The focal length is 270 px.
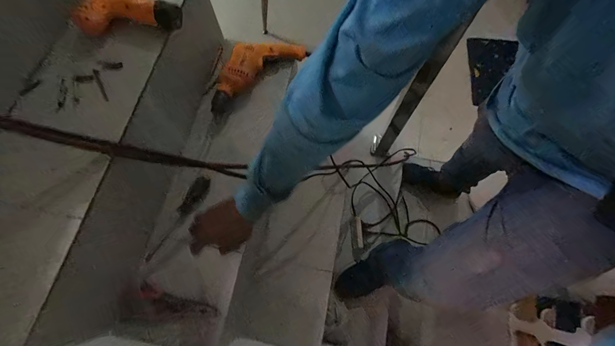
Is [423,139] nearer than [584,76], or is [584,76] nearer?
[584,76]

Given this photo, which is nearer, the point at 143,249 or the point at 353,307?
the point at 143,249

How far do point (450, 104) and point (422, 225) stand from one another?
83.0cm

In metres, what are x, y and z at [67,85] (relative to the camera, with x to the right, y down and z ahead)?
(-0.489, -0.179, 0.560)

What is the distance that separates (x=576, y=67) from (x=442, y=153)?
53.91 inches

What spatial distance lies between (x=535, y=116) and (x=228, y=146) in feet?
2.25

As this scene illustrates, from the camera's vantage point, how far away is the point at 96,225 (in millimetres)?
578

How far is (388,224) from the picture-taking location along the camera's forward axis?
1059mm

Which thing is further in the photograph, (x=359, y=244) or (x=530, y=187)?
(x=359, y=244)

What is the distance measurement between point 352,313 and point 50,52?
1.05 m

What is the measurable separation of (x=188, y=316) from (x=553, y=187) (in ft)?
2.47

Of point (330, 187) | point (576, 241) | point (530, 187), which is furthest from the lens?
point (330, 187)

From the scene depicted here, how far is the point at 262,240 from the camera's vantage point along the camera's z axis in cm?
81.8

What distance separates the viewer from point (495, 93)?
53.0 centimetres

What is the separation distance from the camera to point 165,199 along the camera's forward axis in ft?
2.16

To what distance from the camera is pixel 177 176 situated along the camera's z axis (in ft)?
2.16

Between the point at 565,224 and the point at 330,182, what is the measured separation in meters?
0.58

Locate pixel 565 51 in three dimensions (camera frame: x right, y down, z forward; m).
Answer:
(0.365, -0.171, 0.387)

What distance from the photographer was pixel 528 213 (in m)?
0.49

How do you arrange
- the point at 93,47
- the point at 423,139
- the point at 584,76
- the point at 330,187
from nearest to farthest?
the point at 584,76, the point at 93,47, the point at 330,187, the point at 423,139

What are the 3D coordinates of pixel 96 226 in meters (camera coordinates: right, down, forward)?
(-0.445, 0.112, 0.577)

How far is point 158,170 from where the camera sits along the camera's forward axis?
63.2 centimetres

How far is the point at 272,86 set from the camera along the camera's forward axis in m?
0.80
